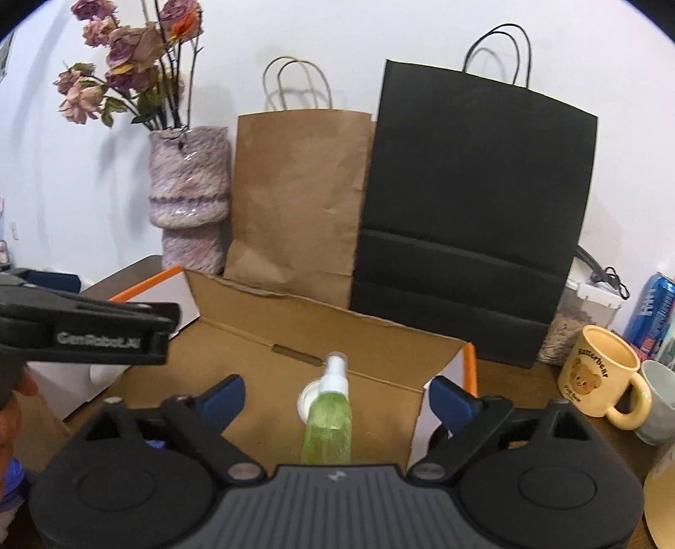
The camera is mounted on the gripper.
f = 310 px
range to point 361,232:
343 millimeters
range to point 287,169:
385 millimeters
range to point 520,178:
269 millimeters
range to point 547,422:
68 millimeters
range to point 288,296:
305 millimeters
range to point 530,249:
294 millimeters
